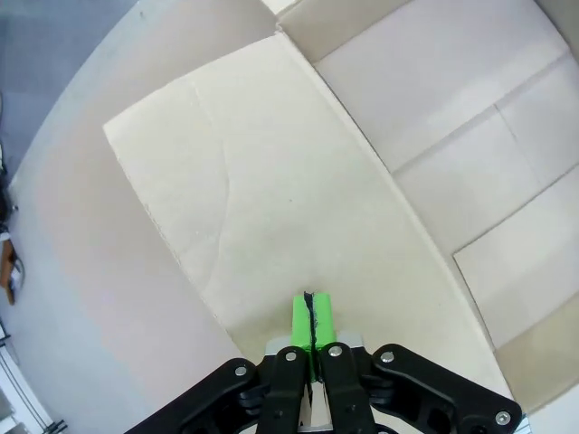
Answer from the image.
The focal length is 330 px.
the spot at [61, 20] z distance from camera (meters): 1.476
distance between the spot at [322, 53] and the spot at [170, 156] (meters): 0.189
estimated depth of the spot at [320, 177] (meters): 0.178
the spot at [322, 53] farther than the spot at [170, 156] by (meters): 0.118
the spot at [232, 70] rearward offset from the spot at [162, 203] (meters): 0.029
the spot at [232, 70] / the spot at [352, 202] distance (meters): 0.103
